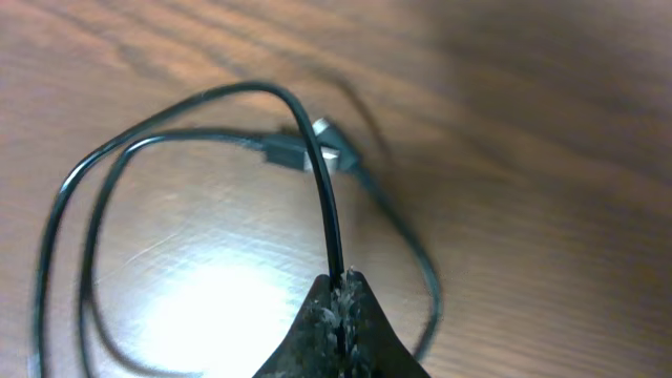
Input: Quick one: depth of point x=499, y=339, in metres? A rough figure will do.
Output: Around 0.16 metres.
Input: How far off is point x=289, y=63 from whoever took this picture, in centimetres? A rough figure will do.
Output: Around 17 centimetres.
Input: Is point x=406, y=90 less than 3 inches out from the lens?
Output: No.
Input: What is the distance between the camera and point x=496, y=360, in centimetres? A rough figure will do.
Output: Around 16 centimetres.
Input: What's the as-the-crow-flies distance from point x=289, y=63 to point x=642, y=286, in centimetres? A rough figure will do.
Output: Around 20 centimetres.
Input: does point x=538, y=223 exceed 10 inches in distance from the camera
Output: No.
